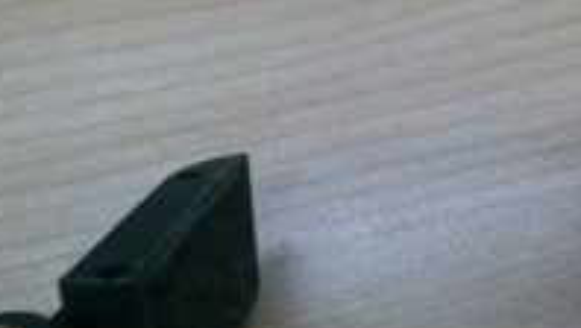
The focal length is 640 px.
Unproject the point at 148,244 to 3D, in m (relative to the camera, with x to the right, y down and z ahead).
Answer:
(-0.015, 0.009, 0.072)

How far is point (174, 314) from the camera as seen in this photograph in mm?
72

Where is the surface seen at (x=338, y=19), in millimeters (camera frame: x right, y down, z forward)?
(13, -37, 162)

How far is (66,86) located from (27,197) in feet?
0.099

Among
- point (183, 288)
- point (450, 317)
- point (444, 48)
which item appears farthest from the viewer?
point (444, 48)

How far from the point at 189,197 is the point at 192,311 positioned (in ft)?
0.047

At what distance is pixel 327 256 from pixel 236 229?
1.75 inches

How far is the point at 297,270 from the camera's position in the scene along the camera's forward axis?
0.130 metres

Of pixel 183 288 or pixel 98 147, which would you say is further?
pixel 98 147

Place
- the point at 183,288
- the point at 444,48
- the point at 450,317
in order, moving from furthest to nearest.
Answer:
the point at 444,48
the point at 450,317
the point at 183,288

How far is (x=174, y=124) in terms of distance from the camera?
154 mm

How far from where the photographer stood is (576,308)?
114 millimetres

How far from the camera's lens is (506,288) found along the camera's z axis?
119mm

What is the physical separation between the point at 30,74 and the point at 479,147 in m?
0.110

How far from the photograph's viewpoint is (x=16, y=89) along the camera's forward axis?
0.548 feet

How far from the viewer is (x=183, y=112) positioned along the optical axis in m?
0.155

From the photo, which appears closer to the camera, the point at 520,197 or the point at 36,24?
the point at 520,197

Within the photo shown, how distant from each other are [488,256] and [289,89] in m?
0.061

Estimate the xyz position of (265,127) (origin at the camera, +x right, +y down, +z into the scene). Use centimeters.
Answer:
(-0.5, -0.8, 14.9)

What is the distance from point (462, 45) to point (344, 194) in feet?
0.163

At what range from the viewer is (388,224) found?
0.130 metres

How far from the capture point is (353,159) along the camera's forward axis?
13.9cm

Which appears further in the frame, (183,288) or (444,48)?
(444,48)
